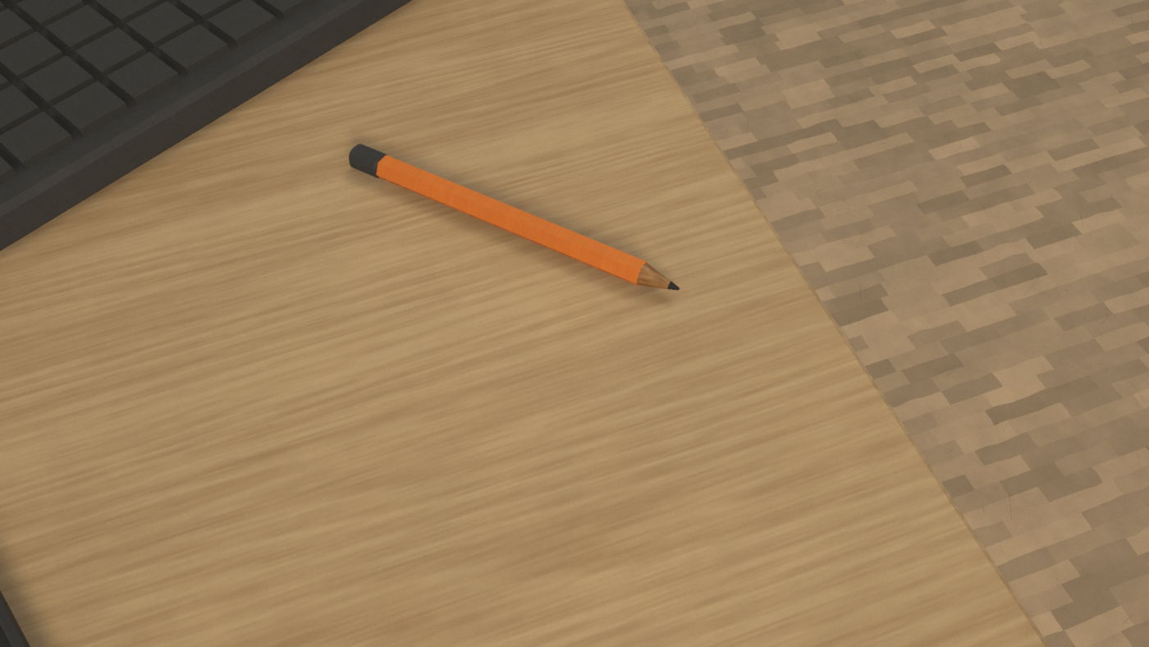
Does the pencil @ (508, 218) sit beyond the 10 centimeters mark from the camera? yes
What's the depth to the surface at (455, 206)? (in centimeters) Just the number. 31.9
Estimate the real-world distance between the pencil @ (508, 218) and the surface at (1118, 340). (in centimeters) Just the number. 89.3
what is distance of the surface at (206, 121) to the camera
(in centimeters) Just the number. 34.8
